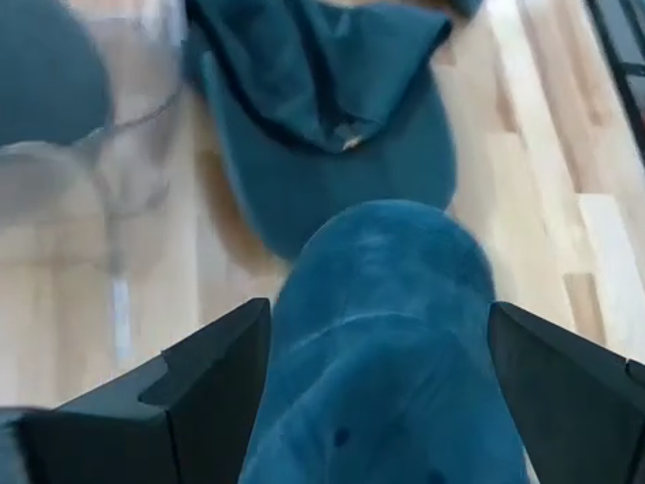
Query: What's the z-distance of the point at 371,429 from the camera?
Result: 22 centimetres, roughly.
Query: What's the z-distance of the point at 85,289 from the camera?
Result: 26 centimetres, roughly.
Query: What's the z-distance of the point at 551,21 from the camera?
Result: 45 centimetres, roughly.
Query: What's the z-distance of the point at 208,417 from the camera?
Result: 7 centimetres, roughly.
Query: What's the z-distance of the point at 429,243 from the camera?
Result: 27 centimetres, roughly.
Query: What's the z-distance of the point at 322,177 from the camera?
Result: 30 centimetres, roughly.
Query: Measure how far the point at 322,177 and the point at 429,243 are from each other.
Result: Just about 9 centimetres.
